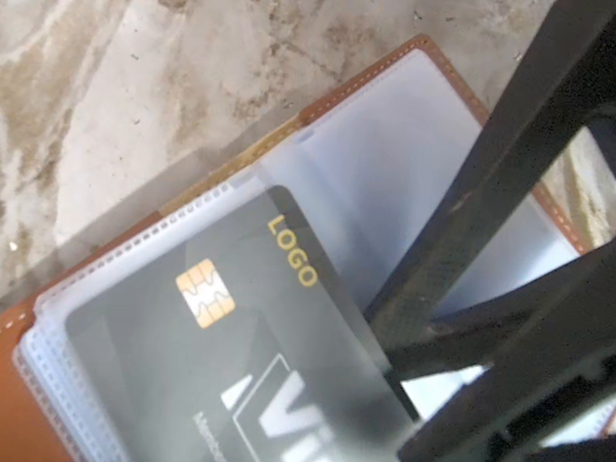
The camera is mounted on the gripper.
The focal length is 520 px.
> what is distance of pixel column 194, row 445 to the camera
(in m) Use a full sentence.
Pixel column 194, row 445 appears at a camera distance of 0.097m.
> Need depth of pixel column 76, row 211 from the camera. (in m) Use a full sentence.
Along the camera's viewing axis, pixel column 76, row 211 is 0.107m out.
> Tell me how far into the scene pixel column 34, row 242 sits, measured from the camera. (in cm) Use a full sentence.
In camera coordinates, pixel column 34, row 242 has a depth of 10.0cm.
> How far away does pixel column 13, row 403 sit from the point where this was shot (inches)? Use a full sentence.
From the lens, pixel column 13, row 403 is about 3.4in away.
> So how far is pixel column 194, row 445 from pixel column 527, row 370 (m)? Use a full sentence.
Pixel column 194, row 445 and pixel column 527, row 370 sit about 0.056m from each other.
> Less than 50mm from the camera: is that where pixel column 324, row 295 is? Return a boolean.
False
